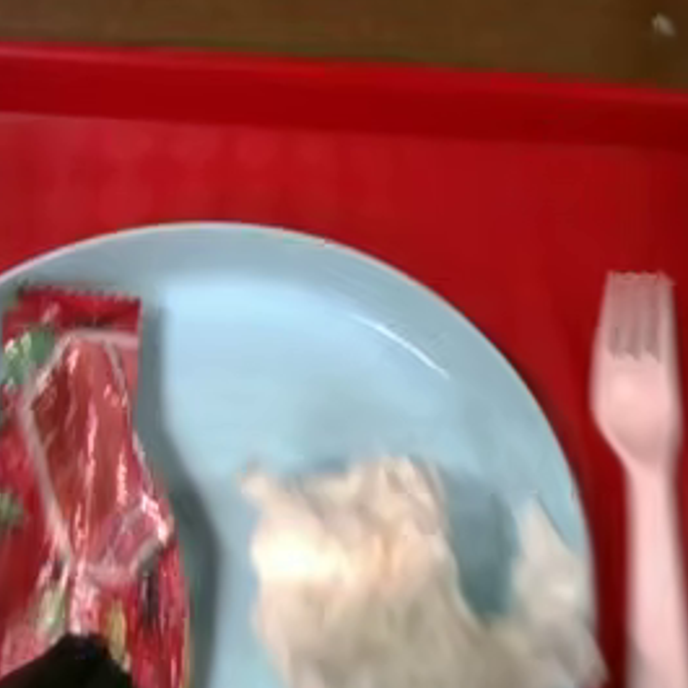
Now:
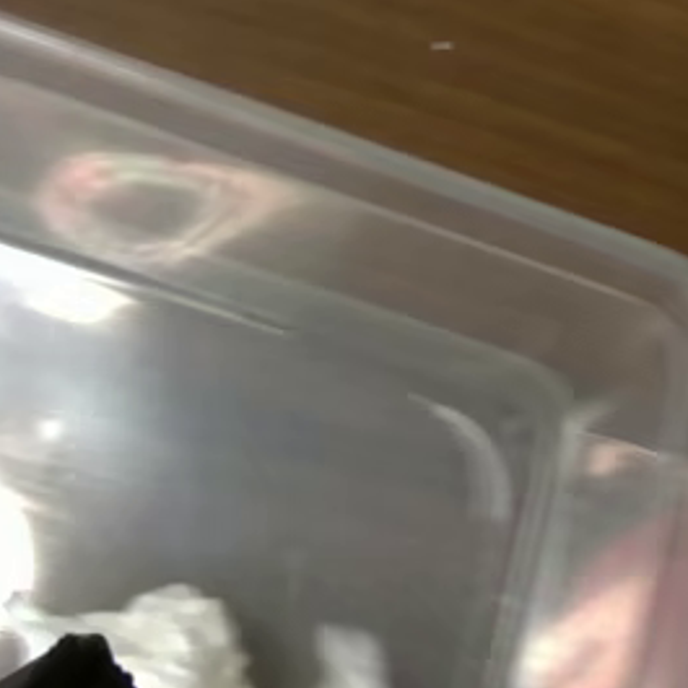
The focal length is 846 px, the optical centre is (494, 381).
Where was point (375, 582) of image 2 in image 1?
out of view
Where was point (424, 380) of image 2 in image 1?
out of view
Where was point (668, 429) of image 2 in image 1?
out of view
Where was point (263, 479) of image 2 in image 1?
out of view
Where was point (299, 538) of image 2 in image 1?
out of view
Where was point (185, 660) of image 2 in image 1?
out of view
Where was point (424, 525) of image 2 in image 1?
out of view
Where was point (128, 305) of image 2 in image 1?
out of view
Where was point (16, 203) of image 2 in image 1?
out of view
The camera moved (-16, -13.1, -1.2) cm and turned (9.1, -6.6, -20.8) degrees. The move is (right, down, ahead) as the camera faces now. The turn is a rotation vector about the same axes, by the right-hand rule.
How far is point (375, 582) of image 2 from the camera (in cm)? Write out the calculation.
Match in image 1: out of view, so can't triangulate
Depth: about 24.0 cm
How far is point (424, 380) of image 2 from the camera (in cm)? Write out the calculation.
Match in image 1: out of view, so can't triangulate
Depth: about 25.5 cm
